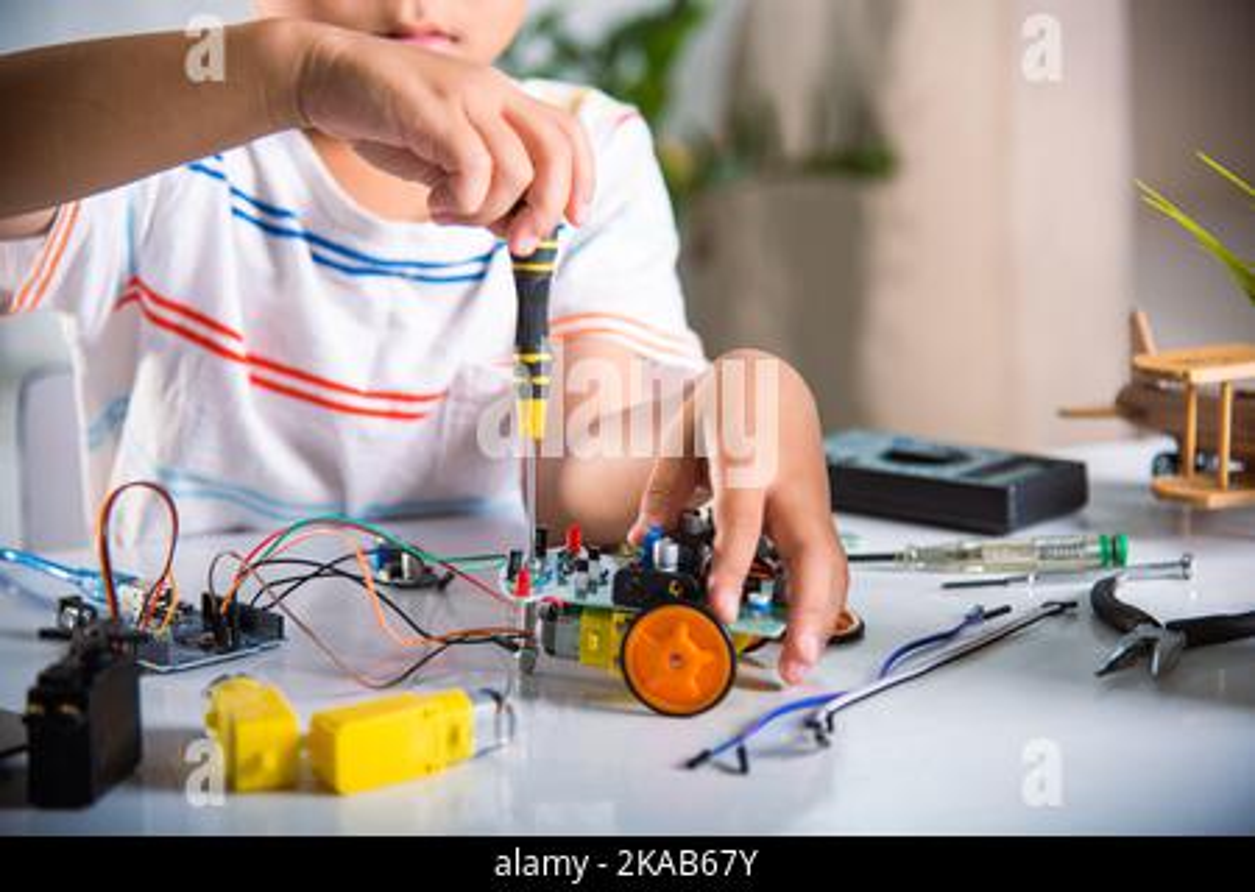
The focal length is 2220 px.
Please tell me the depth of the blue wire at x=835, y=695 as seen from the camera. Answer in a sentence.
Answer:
The camera is 29.9 in from the blue wire at x=835, y=695.
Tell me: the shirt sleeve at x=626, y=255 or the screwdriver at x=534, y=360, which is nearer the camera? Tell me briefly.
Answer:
The screwdriver, I think.
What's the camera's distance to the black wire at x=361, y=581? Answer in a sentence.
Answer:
It's about 34.9 in away.
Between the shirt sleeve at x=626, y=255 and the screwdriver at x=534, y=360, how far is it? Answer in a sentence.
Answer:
They're about 12.6 in apart.
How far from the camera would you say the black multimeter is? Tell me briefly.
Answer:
About 39.1 in from the camera.
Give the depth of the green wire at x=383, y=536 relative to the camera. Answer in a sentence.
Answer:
The camera is 33.7 in from the green wire at x=383, y=536.
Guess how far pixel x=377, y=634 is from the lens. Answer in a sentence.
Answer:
It's 32.6 in away.
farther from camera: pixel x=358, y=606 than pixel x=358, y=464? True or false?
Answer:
False
